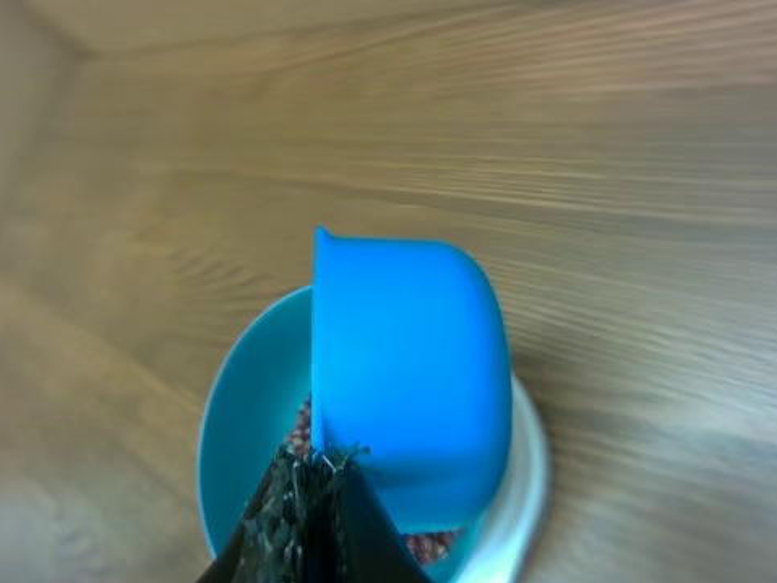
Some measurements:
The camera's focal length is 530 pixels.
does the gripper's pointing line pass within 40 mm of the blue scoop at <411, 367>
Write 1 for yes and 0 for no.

1

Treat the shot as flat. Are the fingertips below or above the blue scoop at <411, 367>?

In the shot, the fingertips are below the blue scoop at <411, 367>.

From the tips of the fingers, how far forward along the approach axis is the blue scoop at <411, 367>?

Close to 2.0 cm.

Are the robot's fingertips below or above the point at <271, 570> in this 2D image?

In the 2D image, the robot's fingertips are above the point at <271, 570>.

